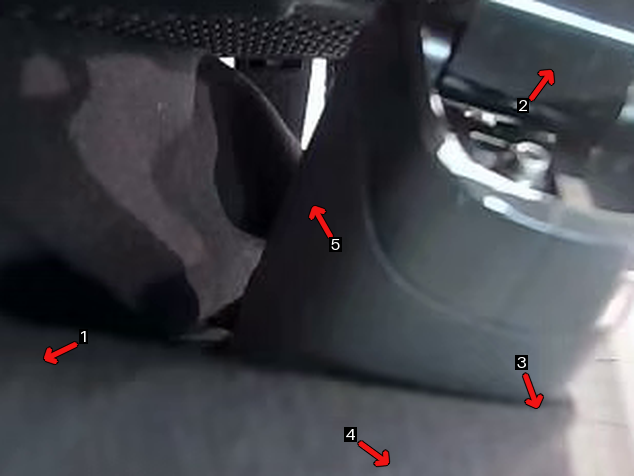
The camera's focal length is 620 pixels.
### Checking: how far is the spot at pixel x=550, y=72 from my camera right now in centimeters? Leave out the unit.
6.1

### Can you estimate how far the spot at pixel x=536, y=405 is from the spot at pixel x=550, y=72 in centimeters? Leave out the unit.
3.2

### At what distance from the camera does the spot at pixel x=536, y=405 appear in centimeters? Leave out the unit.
6.7

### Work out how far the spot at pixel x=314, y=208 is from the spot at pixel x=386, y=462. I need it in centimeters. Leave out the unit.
2.5

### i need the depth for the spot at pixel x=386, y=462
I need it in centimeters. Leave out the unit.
5.8

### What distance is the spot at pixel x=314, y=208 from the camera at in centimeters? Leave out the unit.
6.6

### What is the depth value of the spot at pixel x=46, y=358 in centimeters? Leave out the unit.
5.3

